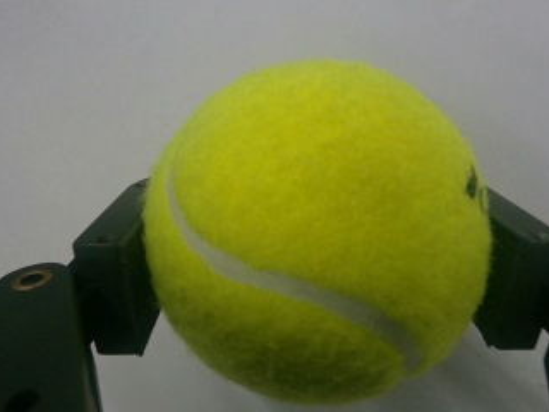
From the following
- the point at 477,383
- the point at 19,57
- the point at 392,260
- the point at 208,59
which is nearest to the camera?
the point at 392,260

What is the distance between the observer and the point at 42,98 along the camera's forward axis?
20.9 centimetres

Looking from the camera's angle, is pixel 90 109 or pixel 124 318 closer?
pixel 124 318

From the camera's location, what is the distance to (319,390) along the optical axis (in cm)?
6.1

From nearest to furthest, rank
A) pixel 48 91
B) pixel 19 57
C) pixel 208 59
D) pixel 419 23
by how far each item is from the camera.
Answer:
pixel 419 23 < pixel 208 59 < pixel 48 91 < pixel 19 57

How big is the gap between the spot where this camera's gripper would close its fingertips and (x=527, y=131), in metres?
0.09

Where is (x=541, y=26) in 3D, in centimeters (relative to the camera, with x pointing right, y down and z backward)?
(10.0, -6.7, -13.8)

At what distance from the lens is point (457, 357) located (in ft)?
0.36

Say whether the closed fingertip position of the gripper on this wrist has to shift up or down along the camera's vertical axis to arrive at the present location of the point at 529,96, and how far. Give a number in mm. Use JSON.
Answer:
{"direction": "up", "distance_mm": 45}

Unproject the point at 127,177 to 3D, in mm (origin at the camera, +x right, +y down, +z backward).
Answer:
(-67, -13, -171)

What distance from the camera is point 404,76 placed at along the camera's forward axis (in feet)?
0.49

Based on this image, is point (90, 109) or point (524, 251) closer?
point (524, 251)

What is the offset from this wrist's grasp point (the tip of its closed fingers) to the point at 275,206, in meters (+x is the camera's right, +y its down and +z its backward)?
(-0.009, -0.006, 0.057)

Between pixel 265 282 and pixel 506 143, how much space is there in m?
0.11

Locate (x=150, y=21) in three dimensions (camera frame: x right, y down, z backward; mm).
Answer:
(-68, -101, -204)

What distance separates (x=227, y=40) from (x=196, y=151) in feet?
0.46

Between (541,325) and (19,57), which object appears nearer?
(541,325)

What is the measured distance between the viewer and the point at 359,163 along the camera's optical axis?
56mm

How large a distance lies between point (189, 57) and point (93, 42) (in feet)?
0.23

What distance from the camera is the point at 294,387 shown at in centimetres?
6.1

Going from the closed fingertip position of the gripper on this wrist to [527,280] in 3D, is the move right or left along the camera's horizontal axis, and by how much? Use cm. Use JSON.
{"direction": "right", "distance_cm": 4.0}

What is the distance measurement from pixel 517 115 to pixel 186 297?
0.13 metres

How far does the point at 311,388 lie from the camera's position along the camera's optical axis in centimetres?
6.0

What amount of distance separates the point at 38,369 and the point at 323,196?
0.05m

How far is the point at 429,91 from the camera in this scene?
14.3 cm

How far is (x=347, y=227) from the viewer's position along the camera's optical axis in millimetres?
55

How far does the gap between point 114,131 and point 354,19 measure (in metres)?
0.12
